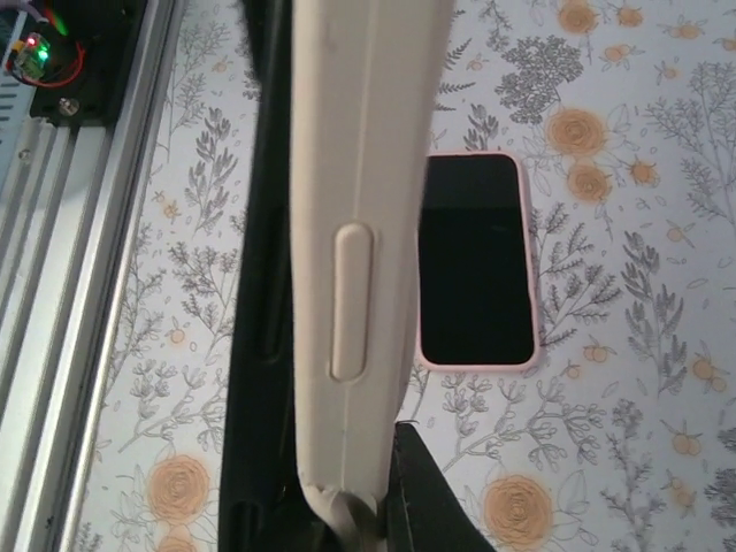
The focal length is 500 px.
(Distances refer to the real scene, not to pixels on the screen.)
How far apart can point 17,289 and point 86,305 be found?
0.06 meters

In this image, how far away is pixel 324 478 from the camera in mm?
64

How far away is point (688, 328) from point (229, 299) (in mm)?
296

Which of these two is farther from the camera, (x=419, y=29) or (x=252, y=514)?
(x=252, y=514)

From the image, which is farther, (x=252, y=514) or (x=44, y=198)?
(x=44, y=198)

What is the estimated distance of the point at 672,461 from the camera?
0.29 meters

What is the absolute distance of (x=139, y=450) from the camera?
0.31m

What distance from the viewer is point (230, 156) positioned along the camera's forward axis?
14.65 inches

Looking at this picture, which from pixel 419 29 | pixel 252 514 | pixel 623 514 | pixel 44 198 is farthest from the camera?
pixel 44 198

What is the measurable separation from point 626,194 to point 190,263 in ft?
1.00

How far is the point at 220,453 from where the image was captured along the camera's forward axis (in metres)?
0.31

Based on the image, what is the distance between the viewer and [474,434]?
29.8cm

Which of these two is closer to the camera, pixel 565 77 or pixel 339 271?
pixel 339 271

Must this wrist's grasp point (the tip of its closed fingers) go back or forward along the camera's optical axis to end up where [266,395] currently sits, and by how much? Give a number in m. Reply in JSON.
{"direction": "back", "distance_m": 0.031}

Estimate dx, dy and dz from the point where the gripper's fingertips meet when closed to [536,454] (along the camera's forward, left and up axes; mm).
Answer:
(197, -100, -71)

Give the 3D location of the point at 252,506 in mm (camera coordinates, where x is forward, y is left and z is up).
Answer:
(68, 16, -32)

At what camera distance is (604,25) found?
0.39m

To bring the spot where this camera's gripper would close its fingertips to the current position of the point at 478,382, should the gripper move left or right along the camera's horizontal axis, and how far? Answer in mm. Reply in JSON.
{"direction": "right", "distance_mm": 69}

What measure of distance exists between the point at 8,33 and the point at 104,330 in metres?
0.26

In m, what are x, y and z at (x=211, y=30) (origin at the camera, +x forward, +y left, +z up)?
(0.413, 0.133, 0.207)

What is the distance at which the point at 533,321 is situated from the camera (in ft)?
1.01

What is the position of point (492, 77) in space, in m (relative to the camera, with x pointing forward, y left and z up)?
(0.379, -0.095, 0.151)

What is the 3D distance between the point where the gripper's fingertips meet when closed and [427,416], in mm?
217

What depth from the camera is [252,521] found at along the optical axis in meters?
0.07

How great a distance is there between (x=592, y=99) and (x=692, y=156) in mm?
79

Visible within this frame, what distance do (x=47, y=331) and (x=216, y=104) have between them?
209 millimetres

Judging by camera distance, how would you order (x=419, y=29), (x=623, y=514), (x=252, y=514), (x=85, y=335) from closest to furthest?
(x=419, y=29)
(x=252, y=514)
(x=623, y=514)
(x=85, y=335)
